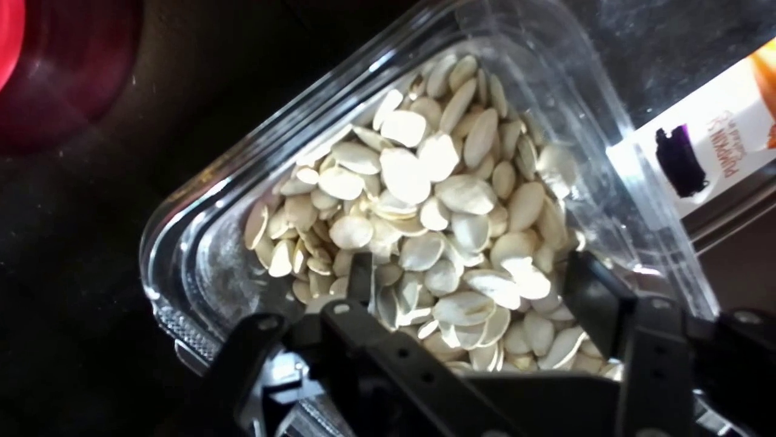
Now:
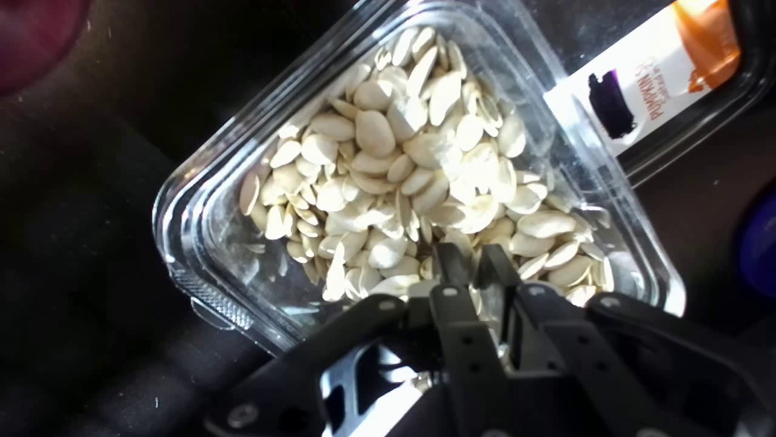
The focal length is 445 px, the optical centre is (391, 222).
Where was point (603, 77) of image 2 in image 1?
[672, 132]
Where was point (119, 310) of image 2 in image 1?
[146, 369]
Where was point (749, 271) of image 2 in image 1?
out of view
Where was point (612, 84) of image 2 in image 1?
[681, 139]
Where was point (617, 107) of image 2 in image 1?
[687, 163]
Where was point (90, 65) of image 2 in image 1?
[132, 120]
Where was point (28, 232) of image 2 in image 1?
[59, 288]
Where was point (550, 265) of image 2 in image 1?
hidden
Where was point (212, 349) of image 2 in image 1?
hidden
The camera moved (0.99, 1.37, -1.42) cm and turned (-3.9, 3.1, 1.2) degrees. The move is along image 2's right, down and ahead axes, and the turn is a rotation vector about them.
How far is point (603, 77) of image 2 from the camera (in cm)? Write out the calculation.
Same point in image 1: (672, 132)
Lens distortion: small
With the camera's turn undone = (672, 132) rotated by (3.9, -3.1, -1.2) degrees = (641, 98)
Disparity in x = 641 - 603 = 38 px
Pixels from centre = 641 - 391 = 250 px
Depth = (focal length * move right - pixels from centre * move ahead) / disparity = (445 * 0.99 - 250 * (-1.42)) / 38 = (440.55 - (-355)) / 38 = 795.55 / 38 = 20.9 cm
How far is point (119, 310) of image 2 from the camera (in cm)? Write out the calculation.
Same point in image 1: (146, 369)
Lens distortion: small
With the camera's turn undone = (146, 369) rotated by (3.9, -3.1, -1.2) degrees = (122, 346)
Disparity in y = 346 - 310 = 36 px
Pixels from centre = 346 - 222 = 124 px
Depth = (focal length * move down - pixels from centre * move ahead) / disparity = (445 * 1.37 - 124 * (-1.42)) / 36 = (609.65 - (-176.08)) / 36 = 785.73 / 36 = 21.8 cm
